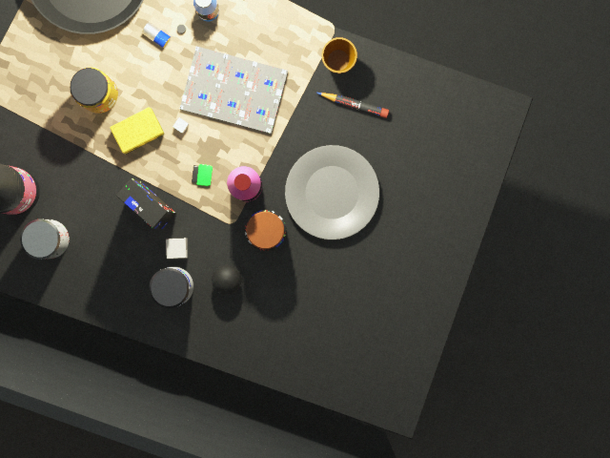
<question>Report the point-to-point distance between the bottle near (244, 183) and the plug near (202, 175). [feet] Leave out the unit.</question>
<answer>0.6</answer>
<question>Work out how far the plug near (202, 175) is from the camera's viewpoint. [feet] Leave out the unit.</question>
<answer>9.4</answer>
<question>What distance separates the book near (233, 90) from the camera? [feet] Leave out the unit.</question>
<answer>9.4</answer>
<question>How far is point (341, 20) from me, looking through this camera? [feet] Leave out the unit.</question>
<answer>11.7</answer>
<question>What's the camera's distance to point (346, 176)? [feet] Leave out the unit.</question>
<answer>9.4</answer>
<question>Between point (16, 128) and the book near (233, 90), how far is it? [feet] Leave out the unit.</question>
<answer>1.4</answer>
